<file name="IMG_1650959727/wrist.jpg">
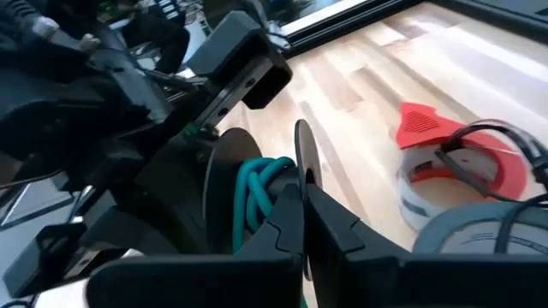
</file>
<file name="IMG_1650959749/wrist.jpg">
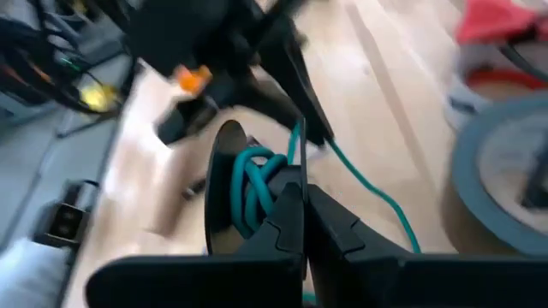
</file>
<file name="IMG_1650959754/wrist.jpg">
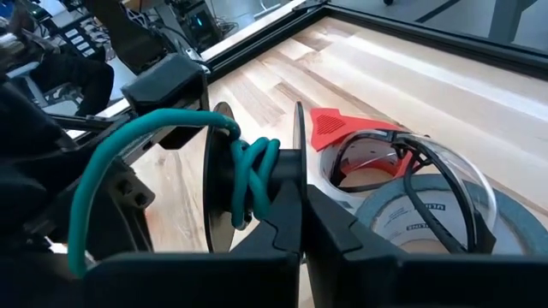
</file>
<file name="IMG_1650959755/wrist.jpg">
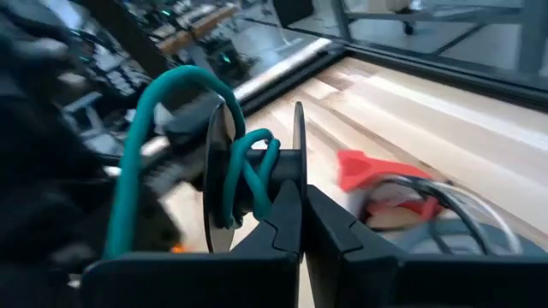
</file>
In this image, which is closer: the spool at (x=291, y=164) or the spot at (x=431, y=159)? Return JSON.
{"result": "spool at (x=291, y=164)"}
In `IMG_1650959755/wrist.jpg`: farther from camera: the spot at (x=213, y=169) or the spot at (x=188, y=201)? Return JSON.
{"result": "spot at (x=188, y=201)"}
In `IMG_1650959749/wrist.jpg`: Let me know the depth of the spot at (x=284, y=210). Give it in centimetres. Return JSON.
{"result_cm": 7.9}
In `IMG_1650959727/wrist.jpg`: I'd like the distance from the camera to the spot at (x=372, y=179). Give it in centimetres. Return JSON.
{"result_cm": 30.3}
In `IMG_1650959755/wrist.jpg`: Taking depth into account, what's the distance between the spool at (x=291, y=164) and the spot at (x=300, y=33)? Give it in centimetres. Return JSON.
{"result_cm": 365.9}
